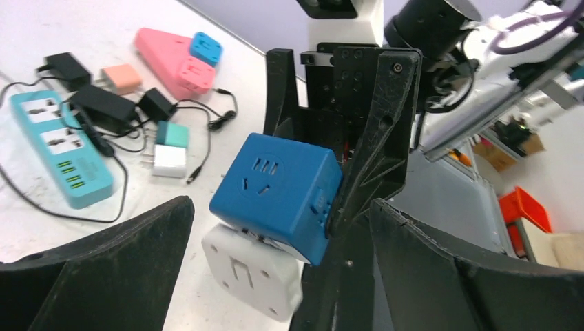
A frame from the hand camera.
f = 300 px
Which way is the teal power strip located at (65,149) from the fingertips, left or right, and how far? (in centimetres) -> left by 26 centimetres
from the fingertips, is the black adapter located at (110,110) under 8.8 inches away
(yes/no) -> no
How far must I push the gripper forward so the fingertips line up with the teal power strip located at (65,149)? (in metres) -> around 0.16 metres
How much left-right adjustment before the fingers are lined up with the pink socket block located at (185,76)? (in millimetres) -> left by 170 millimetres
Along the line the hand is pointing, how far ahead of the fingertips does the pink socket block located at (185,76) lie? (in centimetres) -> around 34 centimetres
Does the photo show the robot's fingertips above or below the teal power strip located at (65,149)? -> below
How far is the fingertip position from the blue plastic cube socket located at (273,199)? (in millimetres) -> around 16 millimetres
